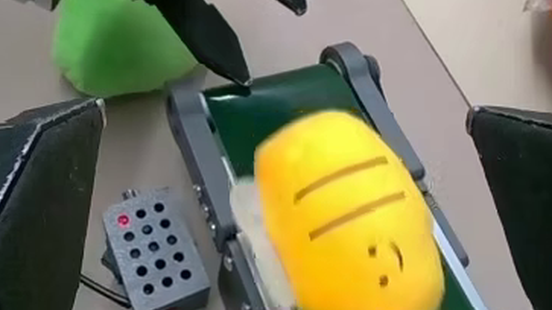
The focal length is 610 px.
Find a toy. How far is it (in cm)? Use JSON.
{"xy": [352, 225], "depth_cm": 24.1}
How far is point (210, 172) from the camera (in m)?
0.283
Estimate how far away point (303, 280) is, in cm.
24.8
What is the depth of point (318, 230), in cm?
24.6
